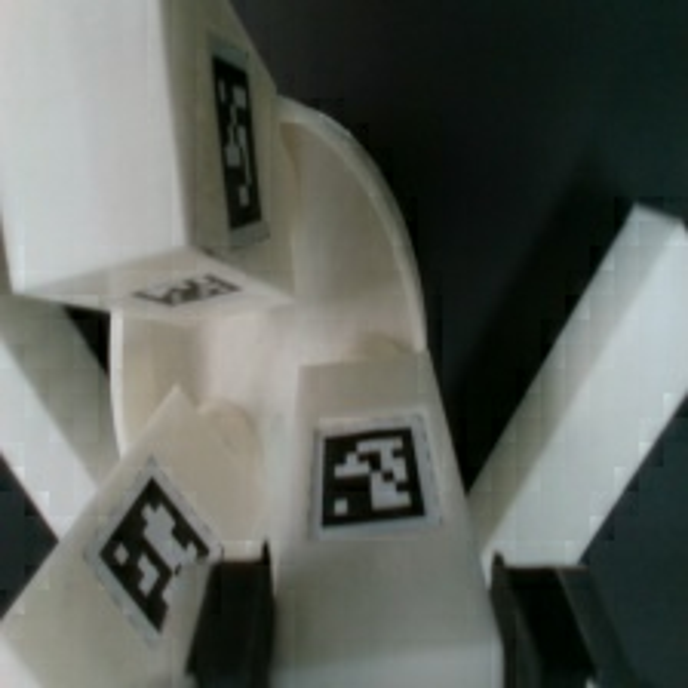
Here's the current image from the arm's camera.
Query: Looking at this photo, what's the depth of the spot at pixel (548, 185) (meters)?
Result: 0.155m
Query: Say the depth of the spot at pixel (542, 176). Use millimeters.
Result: 155mm
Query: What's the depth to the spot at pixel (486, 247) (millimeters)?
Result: 161mm
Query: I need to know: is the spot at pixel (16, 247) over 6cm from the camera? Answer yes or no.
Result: Yes
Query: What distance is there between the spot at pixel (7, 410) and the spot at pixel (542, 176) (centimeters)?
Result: 18.3cm
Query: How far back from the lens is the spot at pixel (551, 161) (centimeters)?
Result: 15.4cm
